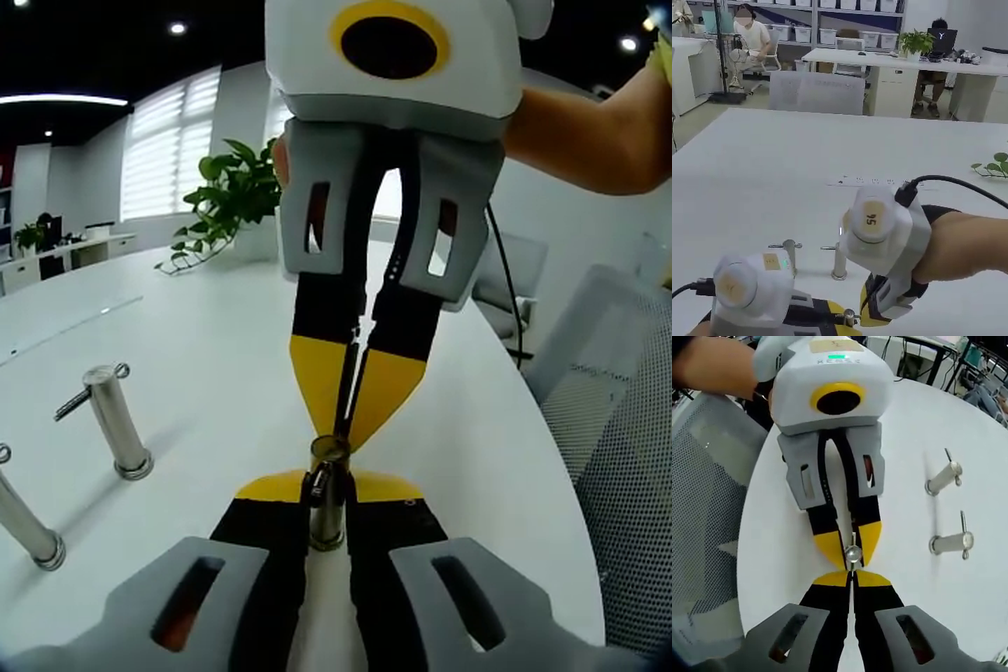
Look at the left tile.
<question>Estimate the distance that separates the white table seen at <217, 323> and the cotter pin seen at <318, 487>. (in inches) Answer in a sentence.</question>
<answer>The actual distance between the white table seen at <217, 323> and the cotter pin seen at <318, 487> is close to 11.9 inches.</answer>
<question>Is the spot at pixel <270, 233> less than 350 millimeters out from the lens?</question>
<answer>no</answer>
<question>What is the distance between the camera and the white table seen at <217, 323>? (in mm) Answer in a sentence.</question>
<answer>Measured from the camera, the white table seen at <217, 323> is 349 millimeters away.</answer>
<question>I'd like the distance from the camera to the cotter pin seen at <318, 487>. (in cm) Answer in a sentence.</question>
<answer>From the viewpoint of this photo, the cotter pin seen at <318, 487> is 9.0 centimeters away.</answer>
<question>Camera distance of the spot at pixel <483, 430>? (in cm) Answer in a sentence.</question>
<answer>From the viewpoint of this photo, the spot at pixel <483, 430> is 19.7 centimeters away.</answer>
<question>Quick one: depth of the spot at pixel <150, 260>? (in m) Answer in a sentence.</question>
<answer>From the viewpoint of this photo, the spot at pixel <150, 260> is 0.770 meters away.</answer>
